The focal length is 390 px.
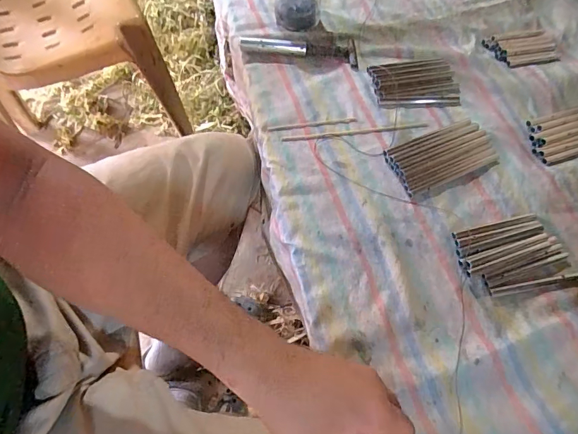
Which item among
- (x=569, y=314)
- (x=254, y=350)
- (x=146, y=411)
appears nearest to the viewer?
(x=254, y=350)

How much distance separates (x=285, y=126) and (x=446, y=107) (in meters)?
0.21

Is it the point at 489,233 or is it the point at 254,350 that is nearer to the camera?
the point at 254,350

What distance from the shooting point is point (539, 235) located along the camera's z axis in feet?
1.32

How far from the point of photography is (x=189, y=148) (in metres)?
0.53

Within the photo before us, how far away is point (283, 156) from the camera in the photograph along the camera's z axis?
46.6 centimetres

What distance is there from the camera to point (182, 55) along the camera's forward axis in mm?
1111

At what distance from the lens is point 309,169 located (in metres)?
0.46

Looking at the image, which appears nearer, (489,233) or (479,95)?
(489,233)

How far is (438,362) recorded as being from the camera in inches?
13.78

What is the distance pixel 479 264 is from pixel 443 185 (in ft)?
0.34

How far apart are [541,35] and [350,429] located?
623 mm

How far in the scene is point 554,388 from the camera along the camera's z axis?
0.34 meters

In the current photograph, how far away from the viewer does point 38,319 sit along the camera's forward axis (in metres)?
0.40

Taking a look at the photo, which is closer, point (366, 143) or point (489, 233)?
point (489, 233)

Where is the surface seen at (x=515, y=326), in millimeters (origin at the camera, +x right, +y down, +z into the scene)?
(220, 106, 362)

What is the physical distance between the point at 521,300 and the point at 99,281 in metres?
0.38

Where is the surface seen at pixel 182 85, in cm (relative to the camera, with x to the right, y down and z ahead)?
(-29.2, -36.2, 109.4)

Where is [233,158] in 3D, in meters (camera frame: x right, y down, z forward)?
(-0.078, -0.083, 0.558)

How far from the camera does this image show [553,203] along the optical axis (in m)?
0.42

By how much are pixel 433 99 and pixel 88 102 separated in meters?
1.03

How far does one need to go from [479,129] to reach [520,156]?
0.06 meters

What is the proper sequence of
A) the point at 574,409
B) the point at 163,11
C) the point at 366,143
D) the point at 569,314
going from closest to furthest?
the point at 574,409, the point at 569,314, the point at 366,143, the point at 163,11
